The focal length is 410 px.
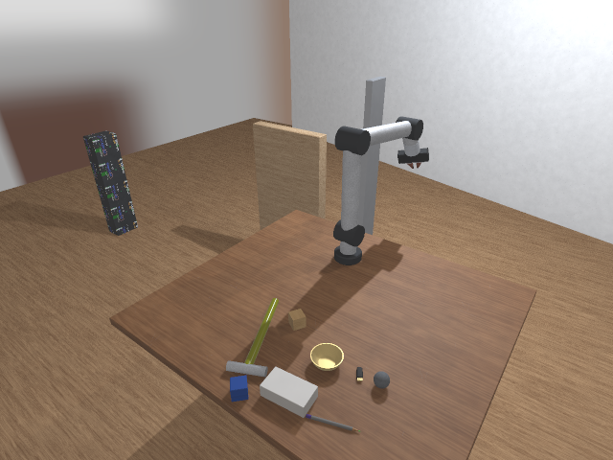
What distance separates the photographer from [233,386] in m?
1.017

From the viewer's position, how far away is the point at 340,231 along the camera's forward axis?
152.0 centimetres

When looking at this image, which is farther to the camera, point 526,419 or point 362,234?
point 526,419

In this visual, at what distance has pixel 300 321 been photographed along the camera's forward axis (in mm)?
1243

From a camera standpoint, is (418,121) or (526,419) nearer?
(418,121)

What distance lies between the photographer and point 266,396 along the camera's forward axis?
102.9cm

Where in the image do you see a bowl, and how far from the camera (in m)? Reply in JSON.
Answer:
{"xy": [327, 356], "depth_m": 1.151}

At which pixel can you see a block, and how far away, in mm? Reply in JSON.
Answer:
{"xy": [297, 319], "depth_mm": 1234}

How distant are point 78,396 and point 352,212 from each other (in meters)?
1.702

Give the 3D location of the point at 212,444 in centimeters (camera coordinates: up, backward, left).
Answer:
(-96.0, -182.2, 42.3)

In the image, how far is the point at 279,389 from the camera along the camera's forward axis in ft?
3.325

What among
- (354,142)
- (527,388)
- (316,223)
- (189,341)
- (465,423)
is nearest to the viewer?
(465,423)

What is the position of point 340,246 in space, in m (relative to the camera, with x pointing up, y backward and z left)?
(-0.065, -1.571, -0.132)

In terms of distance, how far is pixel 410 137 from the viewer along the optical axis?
1.634 metres

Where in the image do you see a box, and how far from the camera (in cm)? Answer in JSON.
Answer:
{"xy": [289, 391], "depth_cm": 100.8}

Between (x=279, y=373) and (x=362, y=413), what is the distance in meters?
0.231

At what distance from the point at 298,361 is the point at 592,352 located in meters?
2.017

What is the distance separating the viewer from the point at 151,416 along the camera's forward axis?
1946mm

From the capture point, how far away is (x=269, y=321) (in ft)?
4.130

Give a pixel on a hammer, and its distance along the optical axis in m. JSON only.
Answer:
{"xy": [255, 347], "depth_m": 1.156}

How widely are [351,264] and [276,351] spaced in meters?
0.507
